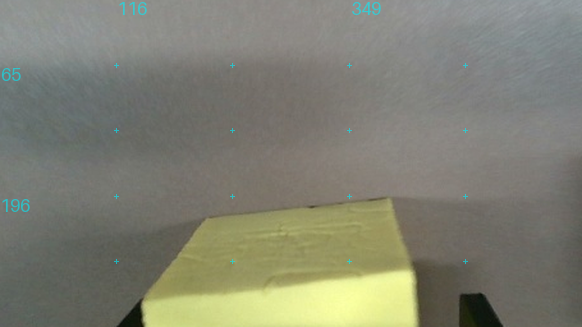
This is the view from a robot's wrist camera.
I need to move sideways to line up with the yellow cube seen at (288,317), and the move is 0.3 centimeters left.
